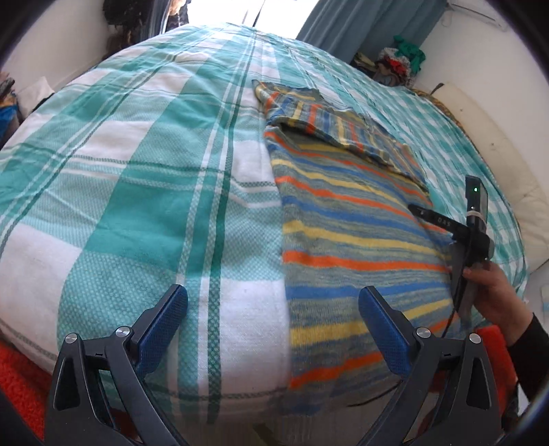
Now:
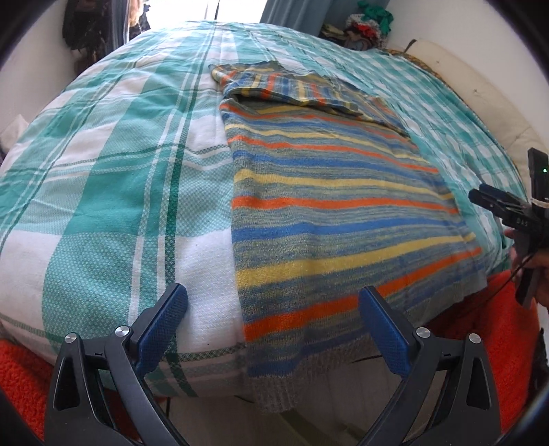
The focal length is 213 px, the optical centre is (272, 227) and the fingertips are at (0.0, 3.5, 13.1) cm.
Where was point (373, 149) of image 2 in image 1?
[400, 207]
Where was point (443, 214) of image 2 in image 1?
[447, 277]
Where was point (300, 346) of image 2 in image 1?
[330, 392]
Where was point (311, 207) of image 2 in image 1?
[351, 268]
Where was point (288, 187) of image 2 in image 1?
[332, 245]
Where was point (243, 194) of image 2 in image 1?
[296, 248]
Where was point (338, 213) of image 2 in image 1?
[371, 275]
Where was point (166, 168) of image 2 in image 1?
[212, 200]
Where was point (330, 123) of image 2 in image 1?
[366, 173]
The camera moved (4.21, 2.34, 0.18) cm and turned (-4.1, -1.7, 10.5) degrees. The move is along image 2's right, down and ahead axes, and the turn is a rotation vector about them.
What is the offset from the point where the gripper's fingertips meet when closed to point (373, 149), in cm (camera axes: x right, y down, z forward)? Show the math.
Same point in image 1: (400, 207)
Lens distortion: too large to triangulate
Depth ≈ 24.6 cm
Right of the camera ≈ 13.5 cm
Down from the camera ≈ -10.3 cm
From the fingertips = (right, down, depth) − fingertips = (13.5, -10.3, 24.6) − (0.0, 3.5, 13.1) = (13.5, -13.8, 11.5) cm
Between the fingers? no
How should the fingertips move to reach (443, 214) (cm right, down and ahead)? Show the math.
Same point in image 1: (447, 277)
Lens distortion: too large to triangulate
Depth ≈ 21.9 cm
Right of the camera ≈ 23.3 cm
Down from the camera ≈ -1.7 cm
From the fingertips = (right, down, depth) − fingertips = (23.3, -1.7, 21.9) − (0.0, 3.5, 13.1) = (23.3, -5.2, 8.8) cm
Between the fingers? no
